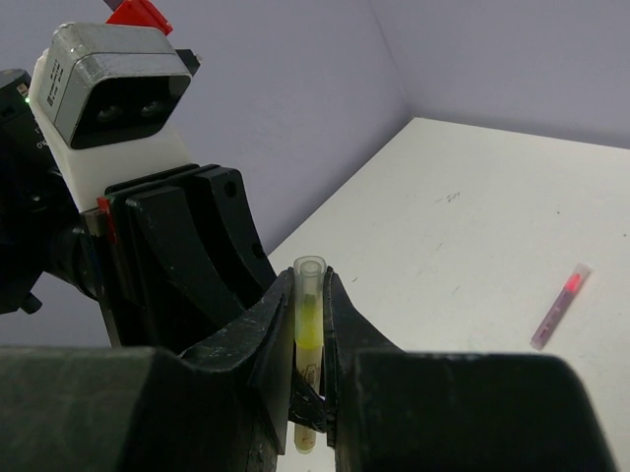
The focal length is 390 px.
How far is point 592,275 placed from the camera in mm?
451

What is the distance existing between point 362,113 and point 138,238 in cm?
74.3

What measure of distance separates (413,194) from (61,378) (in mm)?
700

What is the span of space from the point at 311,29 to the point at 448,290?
1.729 feet

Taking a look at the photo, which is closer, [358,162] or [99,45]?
[99,45]

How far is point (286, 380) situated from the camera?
11.4cm

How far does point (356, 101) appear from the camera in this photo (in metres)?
0.813

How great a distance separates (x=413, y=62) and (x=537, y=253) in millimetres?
465

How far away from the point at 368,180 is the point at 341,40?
27.7cm

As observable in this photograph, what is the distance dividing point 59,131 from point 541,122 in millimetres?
692

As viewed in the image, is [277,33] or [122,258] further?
[277,33]

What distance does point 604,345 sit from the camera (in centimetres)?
39.9

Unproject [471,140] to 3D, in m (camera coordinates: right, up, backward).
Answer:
(0.277, 0.176, -0.721)

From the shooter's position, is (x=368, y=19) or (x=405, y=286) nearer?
(x=405, y=286)

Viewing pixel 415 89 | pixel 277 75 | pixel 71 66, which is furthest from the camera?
pixel 415 89

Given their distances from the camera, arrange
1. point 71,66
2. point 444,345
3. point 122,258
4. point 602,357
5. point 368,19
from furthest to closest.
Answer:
point 368,19 → point 444,345 → point 602,357 → point 122,258 → point 71,66

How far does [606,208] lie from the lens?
497 millimetres

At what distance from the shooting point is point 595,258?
0.463 m

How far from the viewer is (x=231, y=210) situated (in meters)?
0.181

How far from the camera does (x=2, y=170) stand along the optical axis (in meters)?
0.178

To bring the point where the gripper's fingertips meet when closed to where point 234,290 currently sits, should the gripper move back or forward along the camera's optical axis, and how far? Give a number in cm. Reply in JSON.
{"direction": "forward", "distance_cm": 3.7}

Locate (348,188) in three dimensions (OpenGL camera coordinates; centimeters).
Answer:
(5.4, 9.6, -81.3)

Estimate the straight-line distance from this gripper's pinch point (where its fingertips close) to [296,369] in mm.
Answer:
40

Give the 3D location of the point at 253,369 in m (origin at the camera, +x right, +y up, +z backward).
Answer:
(-0.011, -0.022, -0.064)

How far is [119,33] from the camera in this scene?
13.5cm

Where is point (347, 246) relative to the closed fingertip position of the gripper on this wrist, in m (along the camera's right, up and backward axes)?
(0.050, -0.004, -0.545)

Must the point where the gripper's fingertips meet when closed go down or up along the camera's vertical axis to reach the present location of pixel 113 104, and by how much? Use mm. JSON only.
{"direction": "up", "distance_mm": 65}
